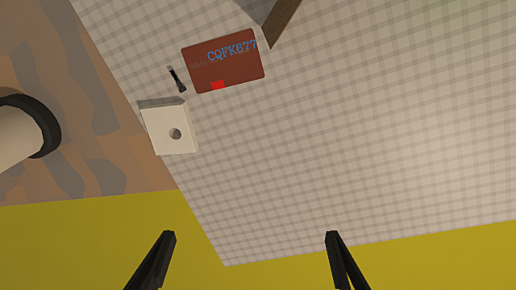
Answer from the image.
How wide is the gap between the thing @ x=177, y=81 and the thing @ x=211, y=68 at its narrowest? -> about 0.4 in
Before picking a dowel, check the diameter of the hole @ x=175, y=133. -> about 0.7 in
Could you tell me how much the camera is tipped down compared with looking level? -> about 63 degrees
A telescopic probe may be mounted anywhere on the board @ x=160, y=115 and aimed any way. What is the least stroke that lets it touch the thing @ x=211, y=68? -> about 0.7 in
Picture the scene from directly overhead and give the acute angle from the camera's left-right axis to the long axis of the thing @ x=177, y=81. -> about 64 degrees
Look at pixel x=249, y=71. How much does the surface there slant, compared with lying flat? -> about 0 degrees
